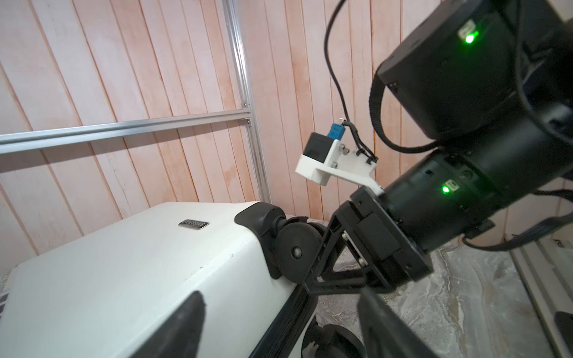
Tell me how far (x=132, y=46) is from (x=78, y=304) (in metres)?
0.59

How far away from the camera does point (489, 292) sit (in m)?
0.35

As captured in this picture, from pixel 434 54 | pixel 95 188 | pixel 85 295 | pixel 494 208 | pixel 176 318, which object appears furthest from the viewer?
pixel 95 188

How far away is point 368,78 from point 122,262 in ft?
2.08

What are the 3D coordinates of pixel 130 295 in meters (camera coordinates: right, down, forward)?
(-0.117, 0.081, 0.156)

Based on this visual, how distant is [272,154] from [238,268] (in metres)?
0.66

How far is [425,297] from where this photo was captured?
36.0 centimetres

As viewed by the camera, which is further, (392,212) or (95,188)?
(95,188)

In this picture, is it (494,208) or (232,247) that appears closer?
(494,208)

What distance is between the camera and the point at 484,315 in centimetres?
31.6

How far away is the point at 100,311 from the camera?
0.480ft

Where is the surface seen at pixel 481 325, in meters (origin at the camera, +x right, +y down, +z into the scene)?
(0.304, 0.199, 0.303)

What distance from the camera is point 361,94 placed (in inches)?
22.45

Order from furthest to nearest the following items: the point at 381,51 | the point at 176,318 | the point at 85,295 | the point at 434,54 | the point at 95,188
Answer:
the point at 381,51 → the point at 95,188 → the point at 85,295 → the point at 434,54 → the point at 176,318

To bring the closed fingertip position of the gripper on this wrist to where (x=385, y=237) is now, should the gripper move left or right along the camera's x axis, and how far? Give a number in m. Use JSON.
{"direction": "right", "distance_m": 0.071}

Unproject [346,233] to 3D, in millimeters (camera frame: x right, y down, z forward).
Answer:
(52, 36, 160)

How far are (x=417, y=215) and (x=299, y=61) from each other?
0.63 meters

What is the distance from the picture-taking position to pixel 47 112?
407mm

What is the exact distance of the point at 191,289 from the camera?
0.493 feet

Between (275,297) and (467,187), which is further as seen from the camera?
(275,297)

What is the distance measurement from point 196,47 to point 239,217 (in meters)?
0.64

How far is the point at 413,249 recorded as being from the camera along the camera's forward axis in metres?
0.12

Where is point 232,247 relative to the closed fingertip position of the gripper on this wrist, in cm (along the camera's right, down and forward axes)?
(-4.4, 0.4, 9.3)

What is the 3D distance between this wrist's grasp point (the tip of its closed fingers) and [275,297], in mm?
134

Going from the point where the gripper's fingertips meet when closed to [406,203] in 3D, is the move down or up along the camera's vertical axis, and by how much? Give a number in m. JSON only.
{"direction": "up", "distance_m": 0.038}

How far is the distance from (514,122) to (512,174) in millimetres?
28

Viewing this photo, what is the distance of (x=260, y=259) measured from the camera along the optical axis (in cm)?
20.2
